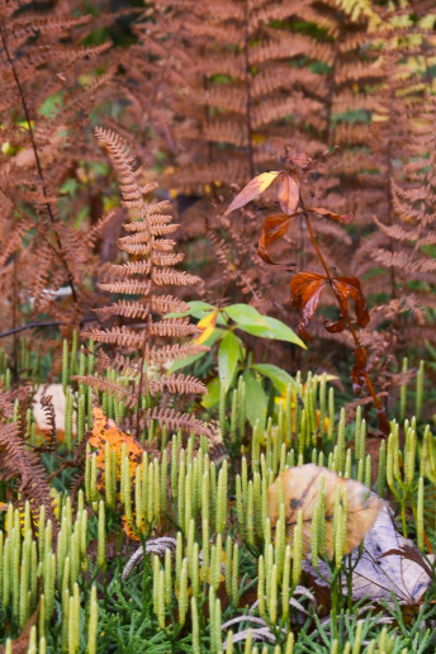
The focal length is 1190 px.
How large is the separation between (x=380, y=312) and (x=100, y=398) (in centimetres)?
68

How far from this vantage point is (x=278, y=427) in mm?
2231

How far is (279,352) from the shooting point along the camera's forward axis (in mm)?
2878

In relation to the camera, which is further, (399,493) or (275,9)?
(275,9)

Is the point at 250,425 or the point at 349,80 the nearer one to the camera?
the point at 250,425

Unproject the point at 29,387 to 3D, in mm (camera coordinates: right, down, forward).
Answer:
(-415, 133, 2609)

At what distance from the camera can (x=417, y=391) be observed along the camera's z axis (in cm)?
259

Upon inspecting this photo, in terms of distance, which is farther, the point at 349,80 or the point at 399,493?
the point at 349,80

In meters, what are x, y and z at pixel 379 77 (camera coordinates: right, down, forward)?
(0.44, -0.67, 3.26)

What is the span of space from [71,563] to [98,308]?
97 centimetres

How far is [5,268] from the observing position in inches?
115

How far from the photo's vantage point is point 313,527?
1946mm

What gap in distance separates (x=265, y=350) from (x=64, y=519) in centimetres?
106

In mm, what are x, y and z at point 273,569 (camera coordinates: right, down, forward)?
(81, 358, 1747)

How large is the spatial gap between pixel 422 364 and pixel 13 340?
987 millimetres

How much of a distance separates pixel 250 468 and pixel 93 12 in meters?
2.47

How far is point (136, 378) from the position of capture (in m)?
2.50

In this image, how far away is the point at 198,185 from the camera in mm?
3175

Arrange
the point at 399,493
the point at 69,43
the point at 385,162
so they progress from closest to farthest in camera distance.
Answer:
the point at 399,493 → the point at 385,162 → the point at 69,43

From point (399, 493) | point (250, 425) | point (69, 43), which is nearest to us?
point (399, 493)

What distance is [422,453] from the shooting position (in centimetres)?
214

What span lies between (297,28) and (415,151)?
73 centimetres

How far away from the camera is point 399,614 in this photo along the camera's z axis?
1918 mm
